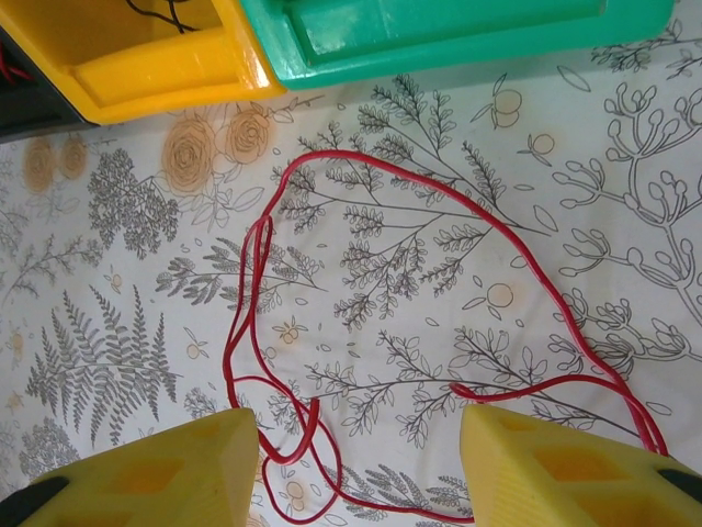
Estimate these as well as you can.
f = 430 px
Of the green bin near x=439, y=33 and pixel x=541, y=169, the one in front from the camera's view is the green bin near x=439, y=33.
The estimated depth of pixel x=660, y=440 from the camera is 0.13 meters.
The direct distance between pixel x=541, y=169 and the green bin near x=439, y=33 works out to 0.06 meters.
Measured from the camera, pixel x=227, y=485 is 0.07 meters away.
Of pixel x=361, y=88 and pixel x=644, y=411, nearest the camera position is pixel x=644, y=411.
